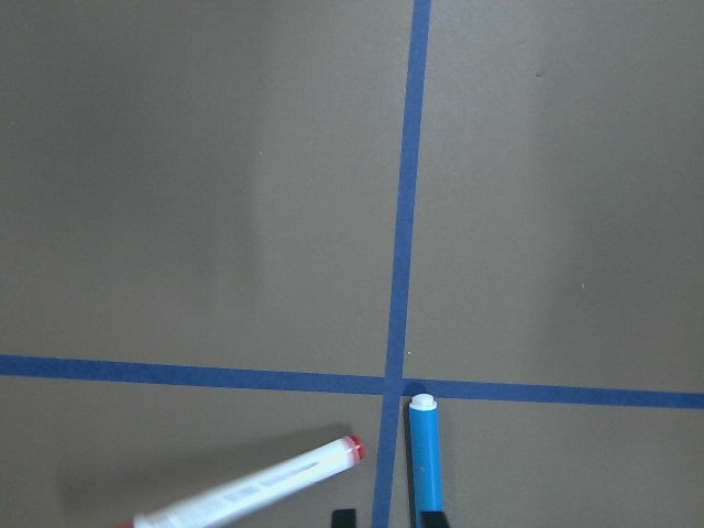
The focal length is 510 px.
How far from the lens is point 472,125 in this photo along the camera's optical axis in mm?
293

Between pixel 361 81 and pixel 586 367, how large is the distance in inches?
8.40

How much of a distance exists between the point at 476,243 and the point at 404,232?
0.143ft

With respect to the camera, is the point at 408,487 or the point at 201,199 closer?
the point at 201,199

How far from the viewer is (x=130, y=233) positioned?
25.9 centimetres

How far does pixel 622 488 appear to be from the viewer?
312 mm

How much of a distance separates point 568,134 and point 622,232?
6.8cm

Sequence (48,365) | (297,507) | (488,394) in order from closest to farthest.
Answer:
1. (48,365)
2. (297,507)
3. (488,394)

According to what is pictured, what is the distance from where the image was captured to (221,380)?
0.267m

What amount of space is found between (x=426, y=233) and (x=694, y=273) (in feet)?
0.585

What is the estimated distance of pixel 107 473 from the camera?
0.257 m

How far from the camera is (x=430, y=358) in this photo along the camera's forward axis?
289mm

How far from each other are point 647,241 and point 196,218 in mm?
267

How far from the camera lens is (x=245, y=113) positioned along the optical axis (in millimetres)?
269

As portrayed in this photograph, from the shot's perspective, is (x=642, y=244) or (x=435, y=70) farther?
(x=642, y=244)

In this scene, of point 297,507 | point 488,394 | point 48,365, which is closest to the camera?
point 48,365

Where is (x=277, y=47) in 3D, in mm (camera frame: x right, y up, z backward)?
(-40, 116, -272)

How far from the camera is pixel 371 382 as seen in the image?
0.282m

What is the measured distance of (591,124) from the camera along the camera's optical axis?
0.306 metres

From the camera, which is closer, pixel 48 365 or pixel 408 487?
pixel 48 365

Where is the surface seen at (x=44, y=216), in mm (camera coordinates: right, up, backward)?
(-152, 25, -251)

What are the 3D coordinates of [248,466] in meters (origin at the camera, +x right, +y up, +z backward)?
(-0.055, -0.106, -0.270)

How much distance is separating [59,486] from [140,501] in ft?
0.129
